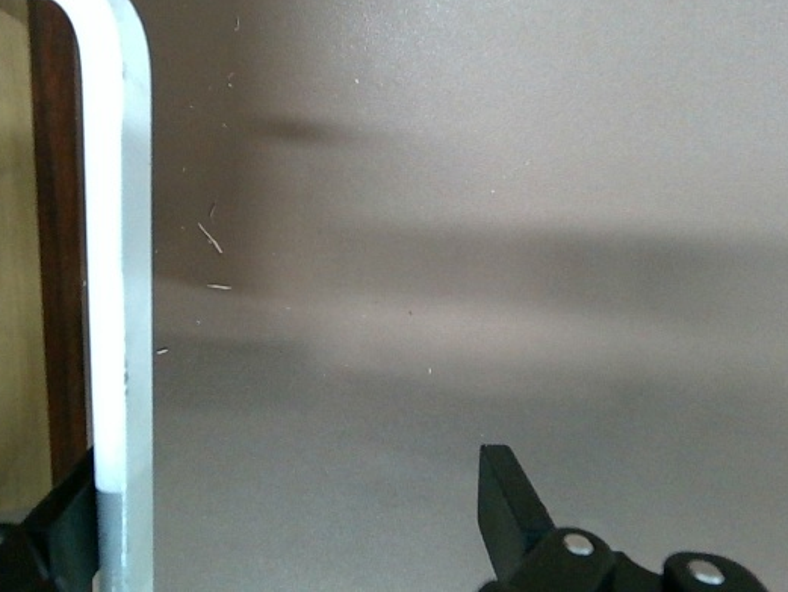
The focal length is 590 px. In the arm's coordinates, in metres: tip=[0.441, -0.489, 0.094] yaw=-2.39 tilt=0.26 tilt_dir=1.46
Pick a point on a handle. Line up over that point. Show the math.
Handle: at (117, 246)
Where the gripper would land: (366, 317)
Gap right in the picture ≈ -0.022 m
Gap up in the picture ≈ 0.073 m
Picture right, in the arm's axes = (cos(yaw), sin(yaw)) = (cos(-2.39), sin(-2.39)) = (-0.731, -0.683)
Picture up, in the arm's axes = (-sin(yaw), cos(yaw)) = (0.683, -0.731)
Move = gap right · picture right + gap up · picture up = -0.022 · (-0.731, -0.683) + 0.073 · (0.683, -0.731) = (0.066, -0.038) m
New position = tip + move = (0.441, -0.489) + (0.066, -0.038) = (0.507, -0.527) m
Distance to move = √(0.066² + (-0.038)²) = 0.076 m
Lined up before moving (within 0.02 m)? 0.076 ≥ 0.02, so no
